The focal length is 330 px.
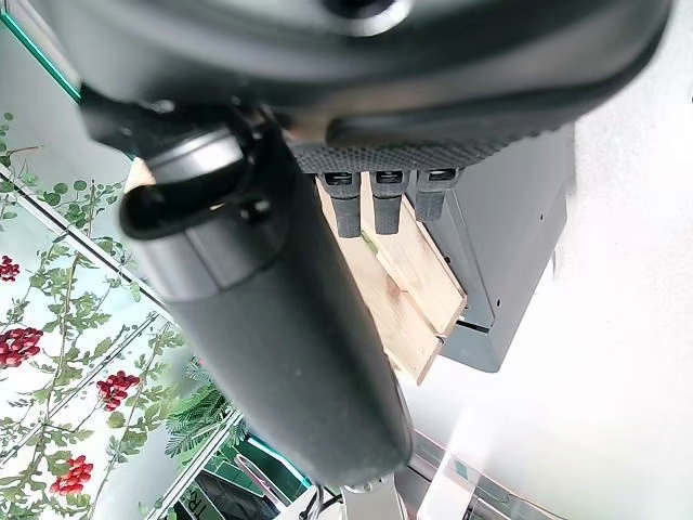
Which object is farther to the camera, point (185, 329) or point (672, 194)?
point (672, 194)

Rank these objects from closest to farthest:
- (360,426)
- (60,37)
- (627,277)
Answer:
1. (60,37)
2. (360,426)
3. (627,277)

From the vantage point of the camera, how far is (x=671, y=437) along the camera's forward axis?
1016 millimetres

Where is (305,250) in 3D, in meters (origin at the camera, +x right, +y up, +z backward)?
(-0.008, 0.004, -0.066)

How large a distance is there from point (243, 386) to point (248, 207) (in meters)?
0.04

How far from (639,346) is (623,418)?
44.5cm

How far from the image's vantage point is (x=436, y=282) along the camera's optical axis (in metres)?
0.42

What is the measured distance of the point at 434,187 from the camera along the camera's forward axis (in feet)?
0.49

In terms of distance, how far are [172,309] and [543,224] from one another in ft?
2.28

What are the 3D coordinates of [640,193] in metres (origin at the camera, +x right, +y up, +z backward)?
(0.526, 0.139, -0.579)

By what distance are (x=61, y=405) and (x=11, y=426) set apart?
0.14 meters

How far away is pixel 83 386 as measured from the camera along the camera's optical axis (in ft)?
3.56

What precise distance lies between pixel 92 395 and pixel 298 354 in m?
1.41

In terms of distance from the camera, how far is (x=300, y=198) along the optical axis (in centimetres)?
6.5

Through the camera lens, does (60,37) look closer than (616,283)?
Yes

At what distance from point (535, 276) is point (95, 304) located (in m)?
1.29

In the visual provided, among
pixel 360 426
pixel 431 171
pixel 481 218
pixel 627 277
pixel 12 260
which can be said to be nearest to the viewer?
pixel 360 426

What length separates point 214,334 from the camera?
63mm

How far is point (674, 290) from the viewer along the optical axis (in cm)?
67.9

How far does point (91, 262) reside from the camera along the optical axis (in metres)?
1.06

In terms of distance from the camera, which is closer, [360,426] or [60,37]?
[60,37]

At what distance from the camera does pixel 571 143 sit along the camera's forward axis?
585mm

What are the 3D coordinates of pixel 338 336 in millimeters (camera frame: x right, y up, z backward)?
(-2, -15, -77)
